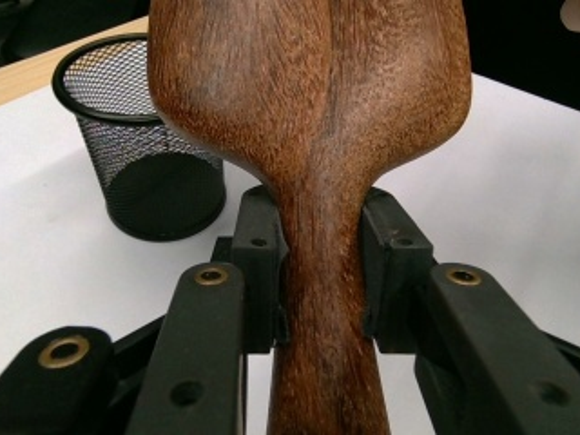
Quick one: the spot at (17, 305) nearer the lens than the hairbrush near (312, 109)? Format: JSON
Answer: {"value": false}
